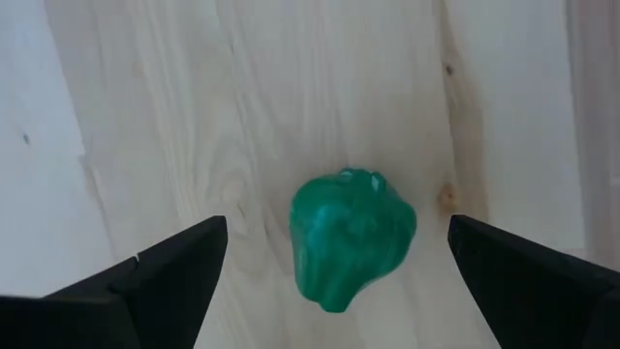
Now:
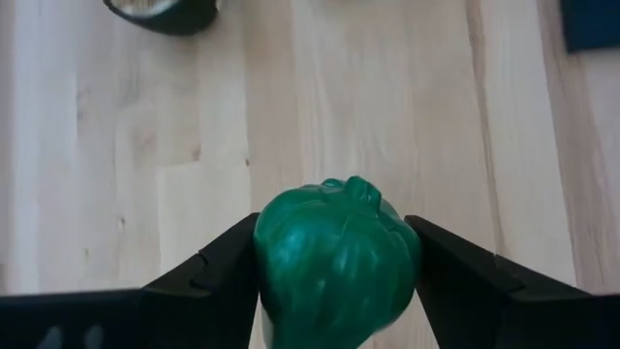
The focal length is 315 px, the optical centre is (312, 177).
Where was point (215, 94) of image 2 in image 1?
out of view
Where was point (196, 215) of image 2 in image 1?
out of view
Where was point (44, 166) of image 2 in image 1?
out of view
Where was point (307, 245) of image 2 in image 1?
moved
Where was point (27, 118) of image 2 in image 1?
out of view
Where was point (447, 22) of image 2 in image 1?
out of view
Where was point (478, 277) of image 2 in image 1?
on the gripper
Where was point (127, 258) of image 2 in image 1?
out of view
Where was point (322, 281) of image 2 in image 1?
moved
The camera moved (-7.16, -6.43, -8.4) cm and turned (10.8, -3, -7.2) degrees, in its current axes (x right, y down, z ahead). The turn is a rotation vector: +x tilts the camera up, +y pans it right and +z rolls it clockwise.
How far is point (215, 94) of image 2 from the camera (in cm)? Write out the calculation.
In image 1: out of view, so can't triangulate
Depth by eye ~ 28.2 cm
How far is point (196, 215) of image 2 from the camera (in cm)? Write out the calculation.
In image 1: out of view, so can't triangulate
Depth by eye ~ 27.1 cm
